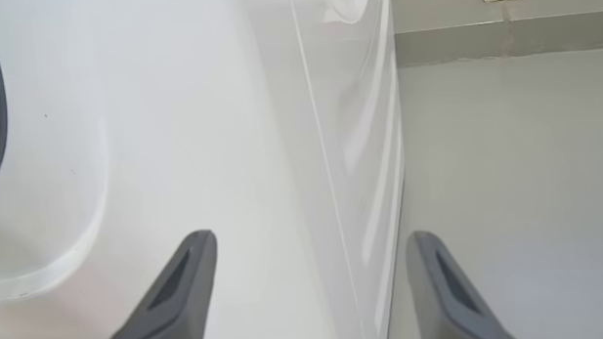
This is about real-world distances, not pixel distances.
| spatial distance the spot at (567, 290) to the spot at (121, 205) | 449 mm |
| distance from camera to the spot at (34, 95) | 222 mm |
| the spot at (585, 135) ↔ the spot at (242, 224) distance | 596 mm |
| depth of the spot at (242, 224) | 221 mm |
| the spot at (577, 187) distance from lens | 583 mm |
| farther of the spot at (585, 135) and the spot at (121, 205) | the spot at (585, 135) |
